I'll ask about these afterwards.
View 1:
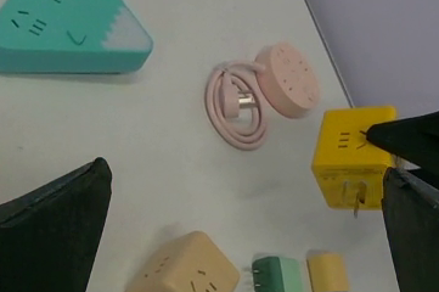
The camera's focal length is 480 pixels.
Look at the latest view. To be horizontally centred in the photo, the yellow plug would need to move left.
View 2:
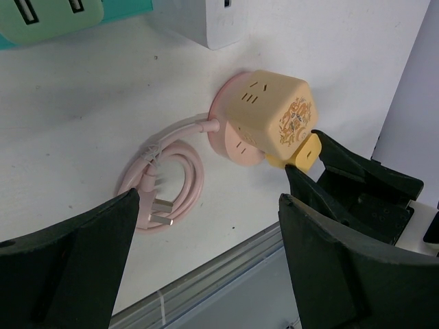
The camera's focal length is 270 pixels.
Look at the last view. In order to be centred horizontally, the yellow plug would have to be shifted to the left.
